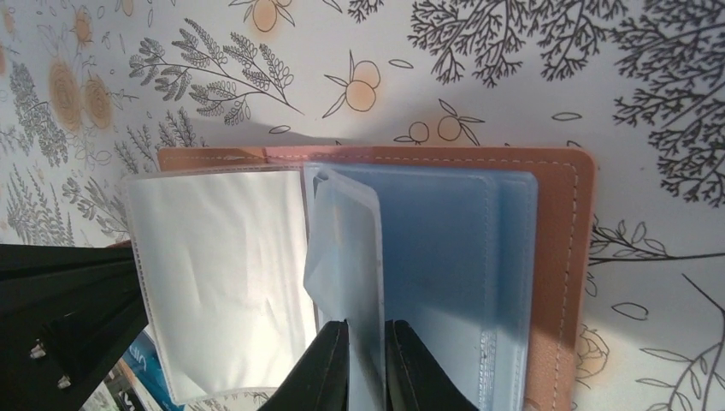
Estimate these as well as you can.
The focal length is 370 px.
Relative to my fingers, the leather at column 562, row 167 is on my right.
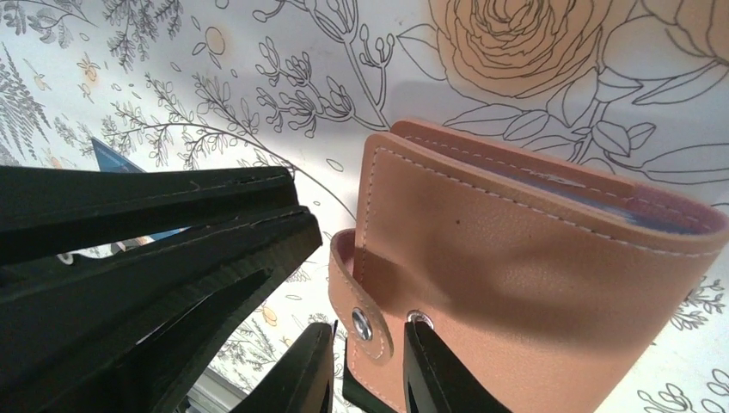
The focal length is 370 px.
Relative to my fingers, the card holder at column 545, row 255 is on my right.
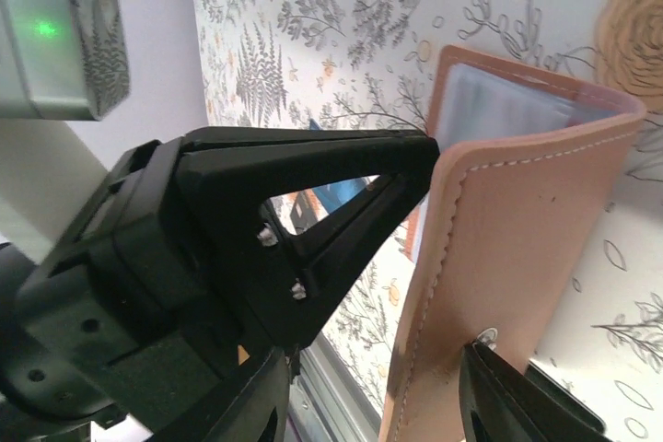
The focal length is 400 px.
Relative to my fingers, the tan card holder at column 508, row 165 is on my right.
